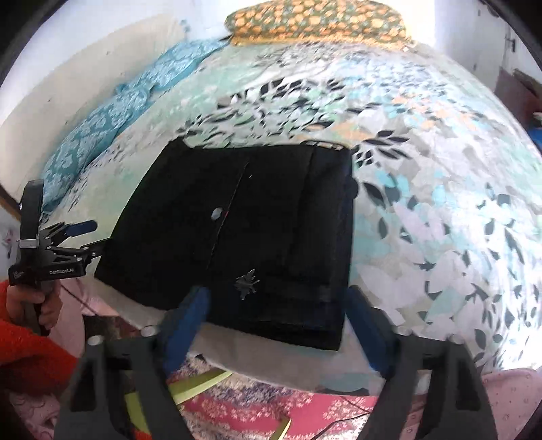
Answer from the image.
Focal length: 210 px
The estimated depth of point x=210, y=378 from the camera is 39.3 cm.
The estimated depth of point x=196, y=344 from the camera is 18.5 cm.
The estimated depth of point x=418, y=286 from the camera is 15.7 cm.
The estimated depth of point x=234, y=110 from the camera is 41.5 cm.
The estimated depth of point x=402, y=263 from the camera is 17.2 cm.
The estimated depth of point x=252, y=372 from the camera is 16.5 cm.
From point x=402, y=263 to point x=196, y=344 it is 22.3 cm.
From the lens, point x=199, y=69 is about 74.6 cm away.
